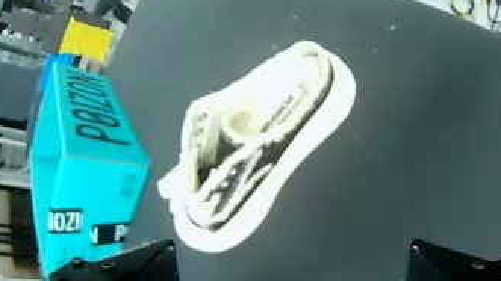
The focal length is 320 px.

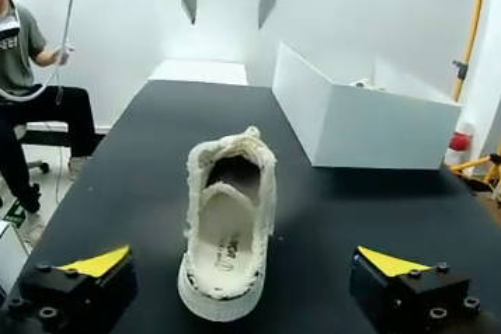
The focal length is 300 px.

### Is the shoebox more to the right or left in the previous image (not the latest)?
Left.

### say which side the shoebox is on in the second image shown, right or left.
Right.

